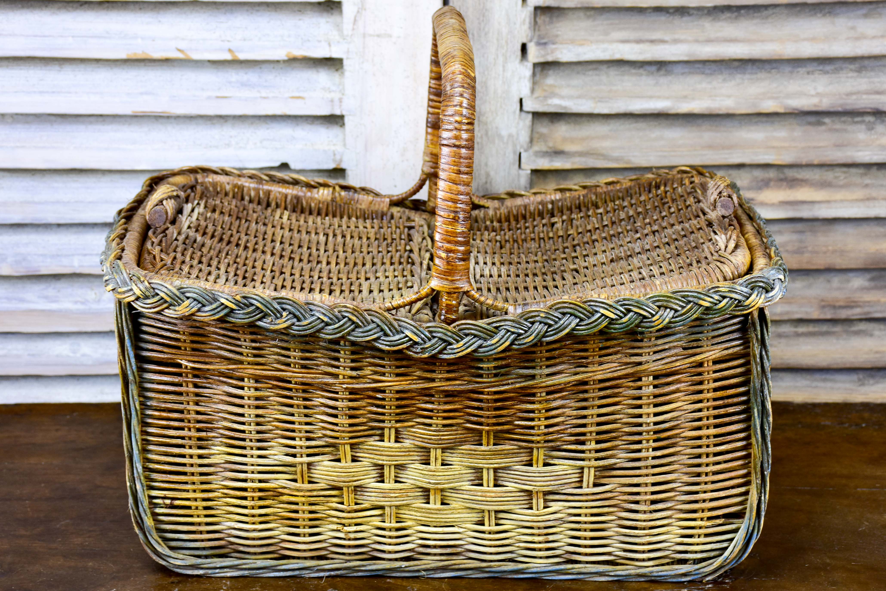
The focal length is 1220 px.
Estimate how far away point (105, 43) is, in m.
0.92
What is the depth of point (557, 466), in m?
0.78
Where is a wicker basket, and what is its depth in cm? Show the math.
Location: (443, 406)
Endpoints: (124, 358), (767, 379)
Span in the image = √((767 − 124)² + (379 − 358)²) = 643 px
True span ≈ 41.2 cm
Distance = focal length × true span ÷ span in the image = 1220 × 41.2 ÷ 643 = 78.2 cm
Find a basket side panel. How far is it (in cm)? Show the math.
Location: (445, 455)
Endpoints: (130, 450), (764, 455)
Span in the image = √((764 − 130)² + (455 − 450)²) = 634 px
True span ≈ 40.4 cm
Distance = focal length × true span ÷ span in the image = 1220 × 40.4 ÷ 634 = 77.7 cm
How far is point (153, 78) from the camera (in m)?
0.94
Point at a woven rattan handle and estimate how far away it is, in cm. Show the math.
Location: (452, 155)
Endpoints: (449, 6), (452, 320)
Span in the image = √((452 − 449)² + (320 − 6)²) = 314 px
True span ≈ 19.0 cm
Distance = focal length × true span ÷ span in the image = 1220 × 19.0 ÷ 314 = 73.8 cm
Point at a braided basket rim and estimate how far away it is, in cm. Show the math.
Location: (430, 331)
Endpoints: (106, 284), (776, 299)
Span in the image = √((776 − 106)² + (299 − 284)²) = 670 px
True span ≈ 40.4 cm
Distance = focal length × true span ÷ span in the image = 1220 × 40.4 ÷ 670 = 73.6 cm
